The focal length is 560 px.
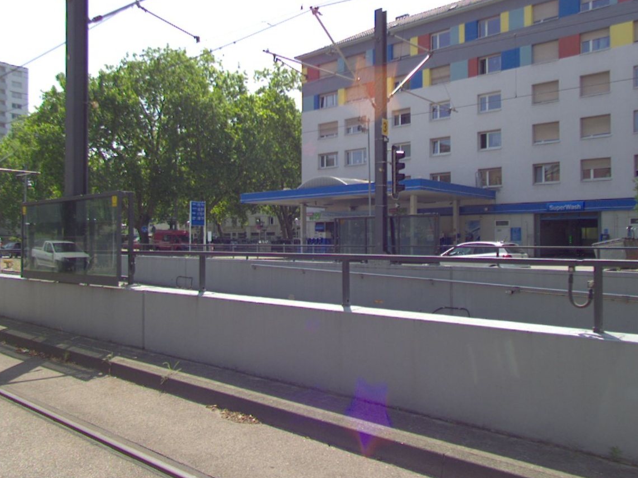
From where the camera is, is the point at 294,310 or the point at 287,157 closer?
the point at 294,310

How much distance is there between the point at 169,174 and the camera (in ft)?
186

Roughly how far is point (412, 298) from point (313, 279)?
3.17 meters

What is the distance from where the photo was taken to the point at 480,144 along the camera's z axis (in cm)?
4314

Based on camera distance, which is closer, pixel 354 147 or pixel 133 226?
pixel 133 226

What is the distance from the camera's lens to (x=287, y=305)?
1550cm

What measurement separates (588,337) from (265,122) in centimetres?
5064

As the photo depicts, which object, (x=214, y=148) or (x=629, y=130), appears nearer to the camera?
(x=629, y=130)

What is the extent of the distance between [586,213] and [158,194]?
39018 mm

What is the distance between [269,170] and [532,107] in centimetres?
2702

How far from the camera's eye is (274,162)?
233 ft

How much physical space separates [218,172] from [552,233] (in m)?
32.1

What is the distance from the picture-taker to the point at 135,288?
6803 millimetres

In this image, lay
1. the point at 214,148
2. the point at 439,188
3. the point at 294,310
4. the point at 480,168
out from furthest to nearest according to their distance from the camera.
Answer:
1. the point at 214,148
2. the point at 480,168
3. the point at 439,188
4. the point at 294,310

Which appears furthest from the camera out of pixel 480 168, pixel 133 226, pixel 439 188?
pixel 480 168

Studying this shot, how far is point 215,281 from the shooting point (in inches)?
710

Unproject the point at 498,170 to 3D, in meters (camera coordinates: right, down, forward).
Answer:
(13.40, -4.97, 41.94)

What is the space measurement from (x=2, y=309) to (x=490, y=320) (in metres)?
9.46

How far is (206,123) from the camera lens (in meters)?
53.0

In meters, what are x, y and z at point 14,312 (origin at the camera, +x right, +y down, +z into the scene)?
(-5.00, 1.17, 9.04)

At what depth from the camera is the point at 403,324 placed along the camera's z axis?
42.4 feet

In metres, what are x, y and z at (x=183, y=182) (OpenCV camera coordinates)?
(-14.34, -5.84, 58.49)

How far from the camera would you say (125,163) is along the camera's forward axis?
52082mm
